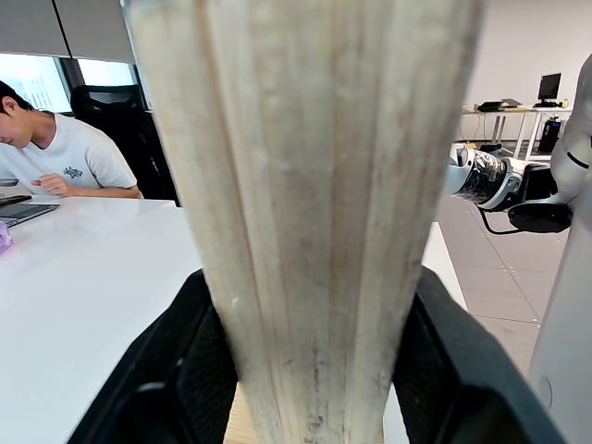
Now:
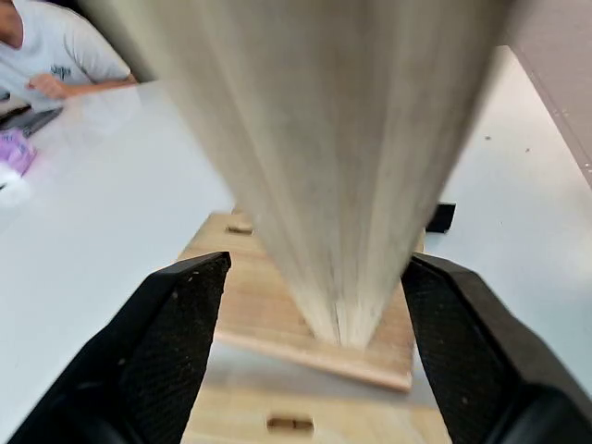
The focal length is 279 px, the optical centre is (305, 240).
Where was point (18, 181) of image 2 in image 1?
out of view
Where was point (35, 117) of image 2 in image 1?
[28, 210]
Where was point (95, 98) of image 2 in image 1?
[96, 201]
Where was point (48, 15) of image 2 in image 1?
[79, 130]
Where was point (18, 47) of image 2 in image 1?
[44, 148]
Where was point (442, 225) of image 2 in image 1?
hidden
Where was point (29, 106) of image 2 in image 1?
[29, 197]
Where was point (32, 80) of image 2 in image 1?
[42, 178]
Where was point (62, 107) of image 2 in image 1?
[59, 204]
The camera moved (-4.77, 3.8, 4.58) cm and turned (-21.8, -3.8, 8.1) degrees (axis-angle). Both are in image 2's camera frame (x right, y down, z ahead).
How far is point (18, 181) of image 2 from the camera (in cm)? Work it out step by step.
Same point in image 1: out of view, so can't triangulate
Estimated depth: about 52.9 cm
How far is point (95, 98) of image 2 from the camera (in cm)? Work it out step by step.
Same point in image 1: (96, 201)
Lens distortion: small
Without the rotation = (96, 201) rotated by (21.8, 3.8, -8.1) degrees = (91, 119)
Parallax in y = 119 - 98 = 21 px
Pixels from centre = 119 - 240 = -121 px
Depth = (focal length * move down - pixels from centre * move ahead) / parallax = (279 * 3.8 - (-121) * 4.58) / 21 = (1060.2 - (-554.18)) / 21 = 1614.38 / 21 = 76.9 cm
